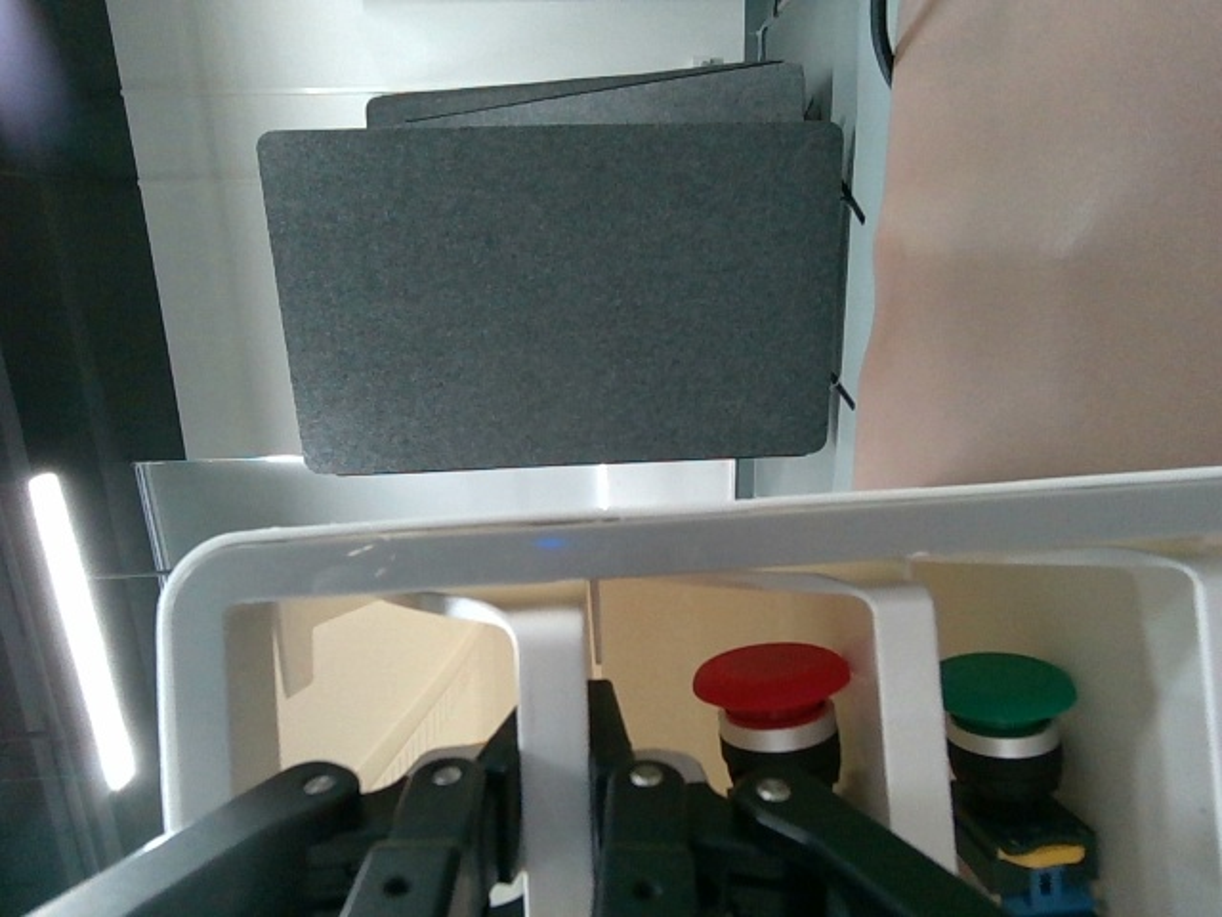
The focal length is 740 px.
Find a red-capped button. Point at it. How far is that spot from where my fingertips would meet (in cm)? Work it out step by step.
Where the fingertips would meet: at (570, 746), depth ~ 16.4 cm
Red-capped button: at (770, 686), depth ~ 17.8 cm
Forward = object depth - fingertip depth = 17.8 - 16.4 = 1.4 cm
Right of the fingertips ~ 4.7 cm
Down from the fingertips ~ -0.9 cm
Straight-line distance = sqrt(forward**2 + right**2 + down**2) = sqrt(1.4**2 + 4.7**2 + (-0.9)**2) = 5.0 cm
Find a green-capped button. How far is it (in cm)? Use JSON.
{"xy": [995, 692], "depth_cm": 20.1}
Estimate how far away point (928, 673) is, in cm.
14.3
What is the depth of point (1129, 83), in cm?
29.1
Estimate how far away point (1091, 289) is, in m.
0.316
